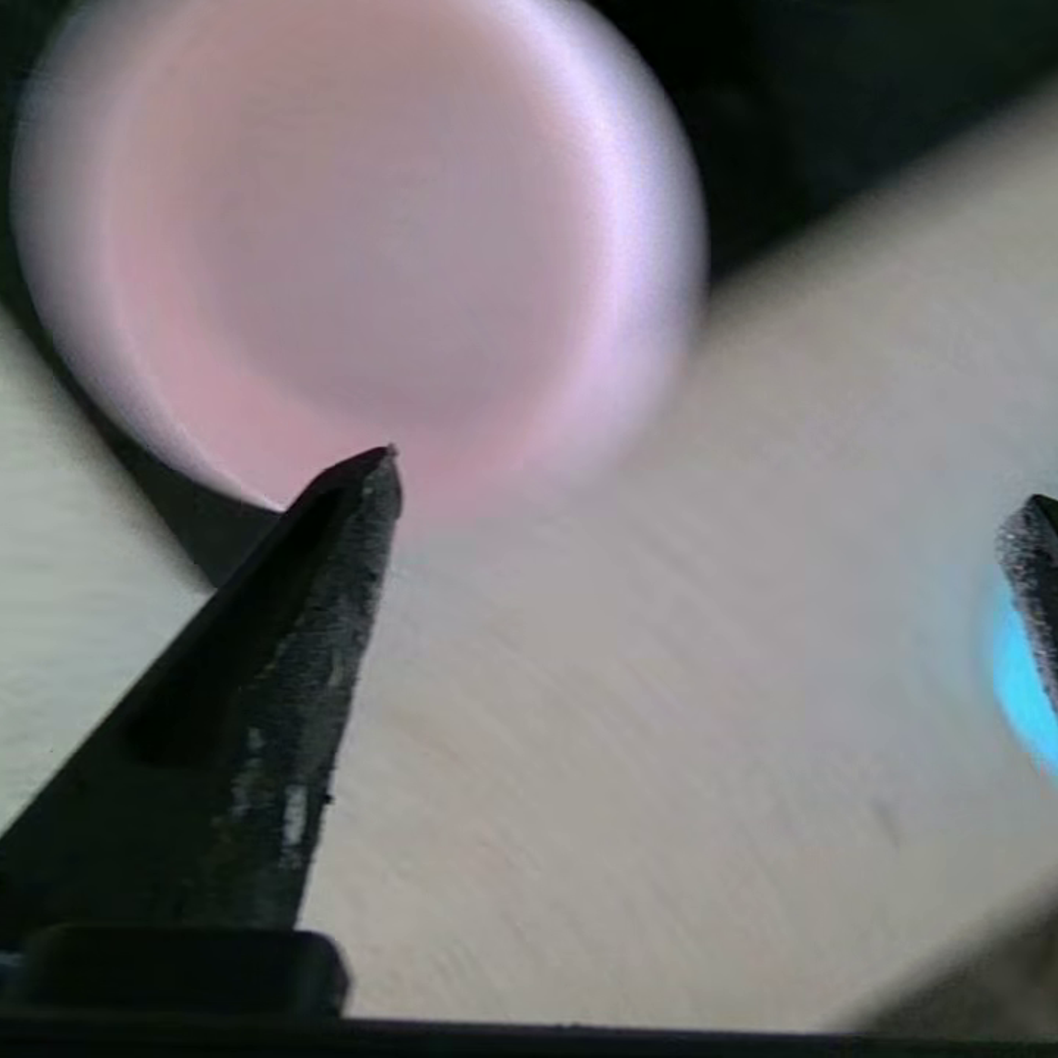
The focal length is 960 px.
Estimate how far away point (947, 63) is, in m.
0.28
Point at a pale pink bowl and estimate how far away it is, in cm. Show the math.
Location: (359, 203)
Opposite edges: (22, 260), (701, 260)
Span in pixels = 701 - 22 = 679 px
Actual span ≈ 17.4 cm
Distance from the camera = focal length × actual span / span in pixels = 960 × 17.4 / 679 = 24.6 cm
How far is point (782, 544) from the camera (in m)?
0.31
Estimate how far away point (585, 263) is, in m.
0.26
